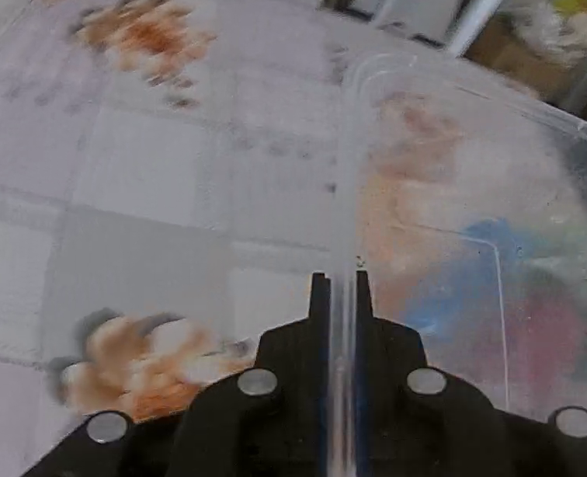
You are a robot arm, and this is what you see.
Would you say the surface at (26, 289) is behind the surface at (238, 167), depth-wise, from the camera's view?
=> nope
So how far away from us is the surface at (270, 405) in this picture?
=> 7.8 cm
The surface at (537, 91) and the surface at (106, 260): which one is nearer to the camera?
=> the surface at (106, 260)
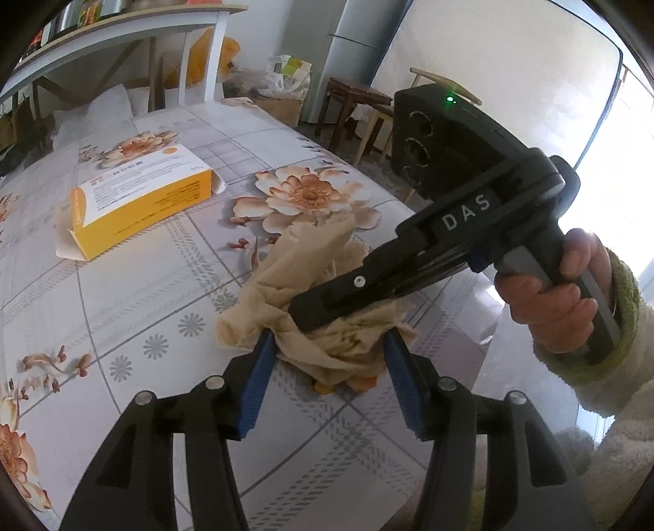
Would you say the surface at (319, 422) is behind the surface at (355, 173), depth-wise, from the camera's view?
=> nope
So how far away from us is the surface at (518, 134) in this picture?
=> 90.3 cm
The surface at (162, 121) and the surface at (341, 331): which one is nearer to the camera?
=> the surface at (341, 331)
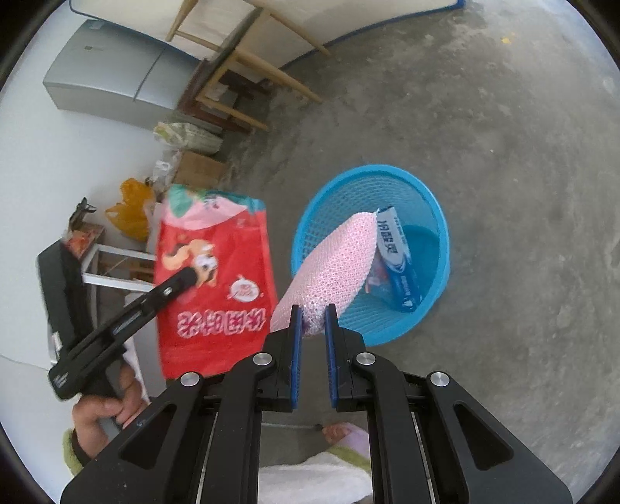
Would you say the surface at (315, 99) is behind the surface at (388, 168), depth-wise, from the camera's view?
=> yep
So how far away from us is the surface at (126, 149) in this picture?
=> 136.7 cm
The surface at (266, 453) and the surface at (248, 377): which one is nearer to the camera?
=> the surface at (248, 377)
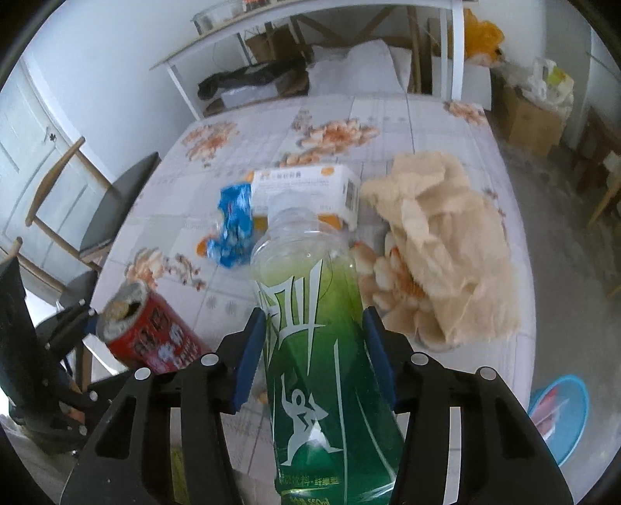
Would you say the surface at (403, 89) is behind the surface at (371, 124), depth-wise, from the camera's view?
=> yep
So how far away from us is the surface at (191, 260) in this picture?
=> 25.1 cm
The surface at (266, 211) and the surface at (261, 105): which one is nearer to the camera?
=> the surface at (266, 211)
